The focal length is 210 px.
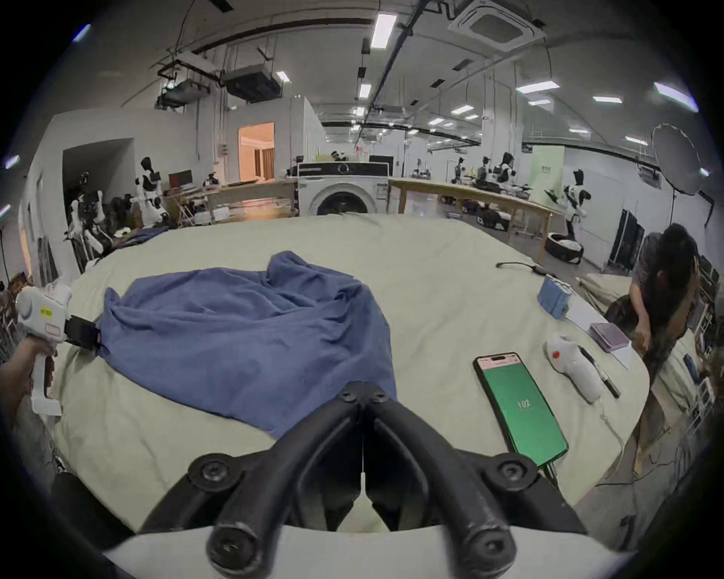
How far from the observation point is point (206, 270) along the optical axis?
1.276 feet

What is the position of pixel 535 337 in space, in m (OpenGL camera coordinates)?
(0.289, -0.080, -0.276)

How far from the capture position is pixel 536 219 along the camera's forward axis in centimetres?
331.8

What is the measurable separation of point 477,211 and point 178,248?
473.9 centimetres

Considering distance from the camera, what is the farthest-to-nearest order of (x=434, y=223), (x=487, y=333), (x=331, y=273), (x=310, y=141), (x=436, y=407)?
(x=310, y=141) > (x=434, y=223) > (x=331, y=273) > (x=487, y=333) > (x=436, y=407)

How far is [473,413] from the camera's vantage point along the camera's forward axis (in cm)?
18.3

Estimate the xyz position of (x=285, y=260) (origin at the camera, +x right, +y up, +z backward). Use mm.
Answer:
(-140, 54, -376)

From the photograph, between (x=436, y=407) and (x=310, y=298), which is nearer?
(x=436, y=407)

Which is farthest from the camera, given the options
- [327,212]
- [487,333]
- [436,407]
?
[327,212]

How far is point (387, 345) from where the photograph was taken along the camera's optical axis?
25.3 cm

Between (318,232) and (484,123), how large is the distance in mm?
7072

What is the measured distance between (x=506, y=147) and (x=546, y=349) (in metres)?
6.923

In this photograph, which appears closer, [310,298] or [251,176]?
[310,298]

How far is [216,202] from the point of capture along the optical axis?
4.349 feet

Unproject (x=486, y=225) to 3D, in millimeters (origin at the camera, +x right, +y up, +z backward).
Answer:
(2355, 1211, -3520)

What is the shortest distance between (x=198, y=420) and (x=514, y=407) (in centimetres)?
34.2

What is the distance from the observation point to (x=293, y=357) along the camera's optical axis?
21.9 cm

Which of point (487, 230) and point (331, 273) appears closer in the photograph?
point (331, 273)

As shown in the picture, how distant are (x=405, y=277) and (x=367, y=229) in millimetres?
348

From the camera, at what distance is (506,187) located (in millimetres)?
3074

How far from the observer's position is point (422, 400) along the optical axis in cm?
20.2

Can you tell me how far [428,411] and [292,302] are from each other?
0.794ft

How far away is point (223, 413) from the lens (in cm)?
16.7
